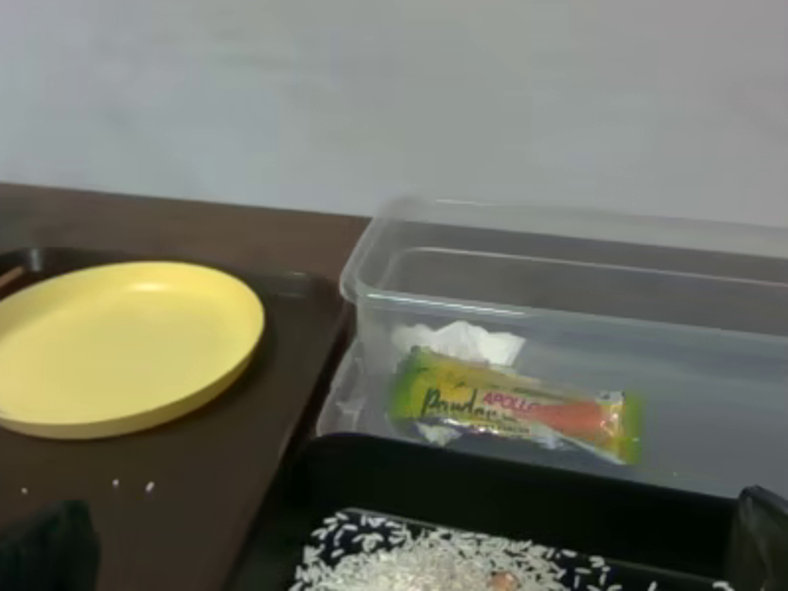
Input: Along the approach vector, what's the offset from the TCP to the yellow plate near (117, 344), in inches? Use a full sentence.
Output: The yellow plate lies ahead of the gripper tips, along the gripper axis, by 11.9 inches.
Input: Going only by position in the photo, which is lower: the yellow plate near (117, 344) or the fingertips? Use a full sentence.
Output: In the photo, the fingertips appear lower than the yellow plate near (117, 344).
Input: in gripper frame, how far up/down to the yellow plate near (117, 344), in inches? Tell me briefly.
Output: It's 4.8 inches down.
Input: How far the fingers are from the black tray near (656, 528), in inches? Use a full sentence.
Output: From the fingertips, the distance to the black tray near (656, 528) comes to 8.7 inches.
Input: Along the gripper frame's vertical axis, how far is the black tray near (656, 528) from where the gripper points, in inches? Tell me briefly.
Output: It's 5.0 inches down in the gripper's frame.
